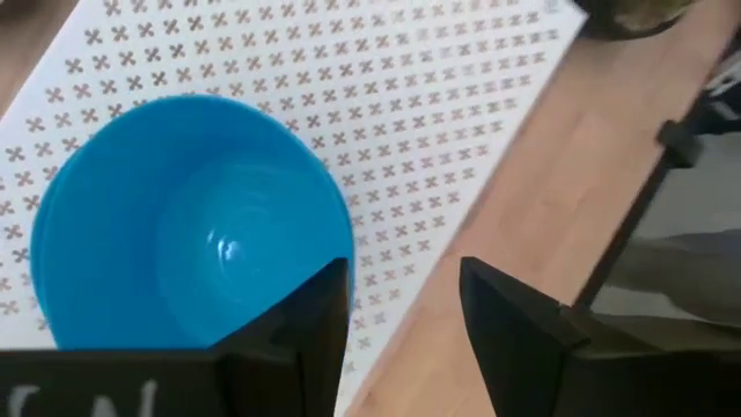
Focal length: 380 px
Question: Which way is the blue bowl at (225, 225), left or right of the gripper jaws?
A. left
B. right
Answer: A.

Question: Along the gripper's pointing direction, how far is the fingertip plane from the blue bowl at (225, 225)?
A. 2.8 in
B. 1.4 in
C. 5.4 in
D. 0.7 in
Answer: A.

